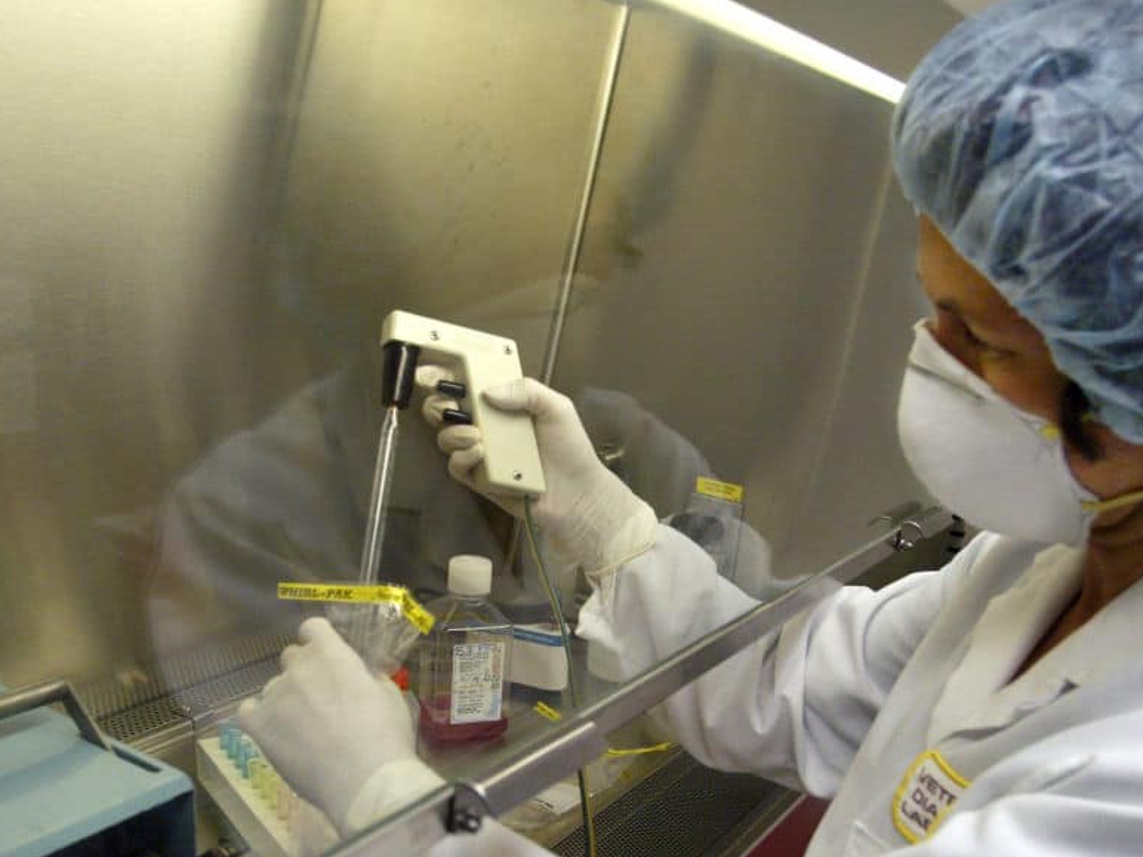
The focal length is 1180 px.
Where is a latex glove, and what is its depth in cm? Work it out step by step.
Position in the image: (567, 474)
Edges: (431, 395), (641, 554)
Size in pixels = sqrt((641 - 431)^2 + (554 - 395)^2) = 263 px
Real size: about 19.7 cm
Depth = focal length * real size / size in pixels = 1180 * 19.7 / 263 = 88.4 cm
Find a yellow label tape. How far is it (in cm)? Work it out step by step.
Position in the image: (359, 597)
Edges: (279, 585), (431, 617)
Size in pixels = sqrt((431 - 279)^2 + (617 - 585)^2) = 155 px
Real size: about 10.8 cm
Depth = focal length * real size / size in pixels = 1180 * 10.8 / 155 = 82.2 cm
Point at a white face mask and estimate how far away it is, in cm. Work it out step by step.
Position in the image: (991, 453)
Edges: (906, 378), (1085, 535)
Size in pixels = sqrt((1085 - 906)^2 + (535 - 378)^2) = 238 px
Real size: about 13.0 cm
Depth = focal length * real size / size in pixels = 1180 * 13.0 / 238 = 64.5 cm
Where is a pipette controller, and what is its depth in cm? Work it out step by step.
Position in the image: (470, 391)
Edges: (407, 311), (541, 493)
Size in pixels = sqrt((541 - 407)^2 + (493 - 311)^2) = 226 px
Real size: about 16.2 cm
Depth = focal length * real size / size in pixels = 1180 * 16.2 / 226 = 84.6 cm
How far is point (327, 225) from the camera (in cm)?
83.2
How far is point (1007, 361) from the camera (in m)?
0.604
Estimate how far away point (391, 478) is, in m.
0.904
